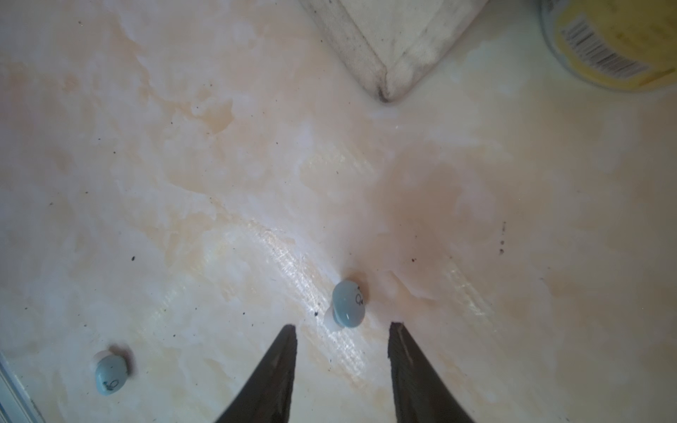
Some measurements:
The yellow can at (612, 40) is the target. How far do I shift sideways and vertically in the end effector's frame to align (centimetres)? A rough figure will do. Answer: right 9 cm, up 10 cm
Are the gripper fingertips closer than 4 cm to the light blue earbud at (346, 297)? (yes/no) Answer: yes
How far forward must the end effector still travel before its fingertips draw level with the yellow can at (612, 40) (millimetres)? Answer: 33 mm
